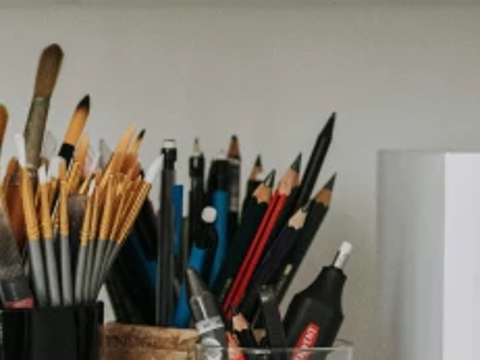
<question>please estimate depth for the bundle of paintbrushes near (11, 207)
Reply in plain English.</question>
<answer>Depth: 4.0 ft.</answer>
